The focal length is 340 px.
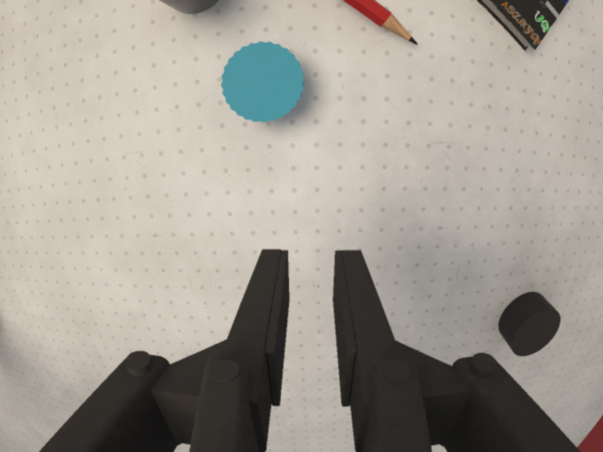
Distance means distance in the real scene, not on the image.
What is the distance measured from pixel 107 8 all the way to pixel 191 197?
12.7 cm

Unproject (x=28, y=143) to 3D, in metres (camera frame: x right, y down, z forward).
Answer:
(-0.186, -0.055, 0.174)

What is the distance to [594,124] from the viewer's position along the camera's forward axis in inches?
6.50

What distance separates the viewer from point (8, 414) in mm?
314

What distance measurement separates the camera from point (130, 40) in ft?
0.505

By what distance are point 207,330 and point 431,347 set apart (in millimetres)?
166

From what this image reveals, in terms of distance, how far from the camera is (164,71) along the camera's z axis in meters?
0.162

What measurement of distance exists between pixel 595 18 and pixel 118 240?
1.171ft

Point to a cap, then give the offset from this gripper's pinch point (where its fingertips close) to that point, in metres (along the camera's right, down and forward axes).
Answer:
(262, 82), offset (-0.021, -0.079, 0.049)

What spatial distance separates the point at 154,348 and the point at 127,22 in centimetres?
22.7

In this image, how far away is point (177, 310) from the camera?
0.724 ft

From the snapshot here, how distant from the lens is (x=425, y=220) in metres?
0.194

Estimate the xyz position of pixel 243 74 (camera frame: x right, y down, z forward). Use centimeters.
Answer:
(-2.7, -6.8, 14.2)

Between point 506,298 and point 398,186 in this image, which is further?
point 506,298

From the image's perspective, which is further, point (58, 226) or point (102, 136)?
point (58, 226)

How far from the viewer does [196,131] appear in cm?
17.5

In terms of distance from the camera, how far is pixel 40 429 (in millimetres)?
316
